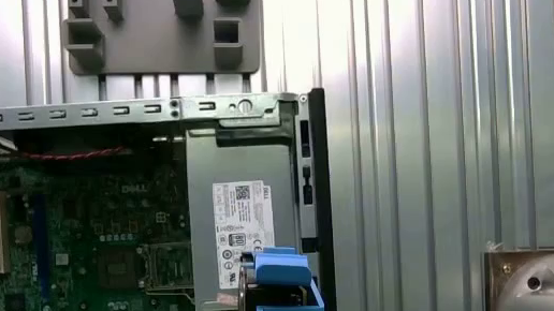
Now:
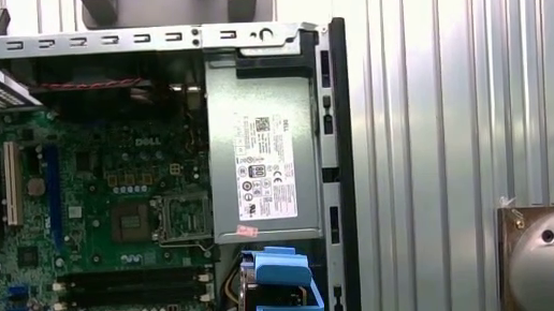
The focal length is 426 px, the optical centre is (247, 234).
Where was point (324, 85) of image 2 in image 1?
[304, 154]
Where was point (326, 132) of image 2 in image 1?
[306, 202]
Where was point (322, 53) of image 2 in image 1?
[302, 122]
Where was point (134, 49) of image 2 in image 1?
[114, 122]
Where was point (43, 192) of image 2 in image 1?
[30, 240]
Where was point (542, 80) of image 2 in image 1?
[529, 124]
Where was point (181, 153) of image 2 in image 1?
[168, 200]
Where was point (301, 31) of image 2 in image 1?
[280, 102]
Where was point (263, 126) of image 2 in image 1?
[243, 194]
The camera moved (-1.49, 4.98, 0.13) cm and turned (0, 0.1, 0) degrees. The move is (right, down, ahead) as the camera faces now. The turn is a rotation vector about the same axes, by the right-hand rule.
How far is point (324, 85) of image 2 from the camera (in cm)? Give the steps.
Same point in image 1: (304, 154)
Lens distortion: small
With the camera's turn undone = (304, 154) rotated by (0, -0.1, 0) degrees = (303, 154)
Shift in y = 154 − 85 = 69 px
Pixels from centre = 154 − 234 = -80 px
Depth = (focal length × move down − pixels from centre × move ahead) / shift = (426 × 4.98 − (-80) × 0.13) / 69 = (2121.48 − (-10.4)) / 69 = 2131.88 / 69 = 30.9 cm
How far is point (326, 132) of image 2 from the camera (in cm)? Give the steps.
Same point in image 1: (306, 202)
Lens distortion: small
With the camera's turn undone = (306, 202) rotated by (0, -0.1, 0) degrees = (305, 202)
Shift in y = 202 − 132 = 70 px
Pixels from centre = 202 − 234 = -32 px
Depth = (focal length × move down − pixels from centre × move ahead) / shift = (426 × 4.98 − (-32) × 0.13) / 70 = (2121.48 − (-4.16)) / 70 = 2125.64 / 70 = 30.4 cm
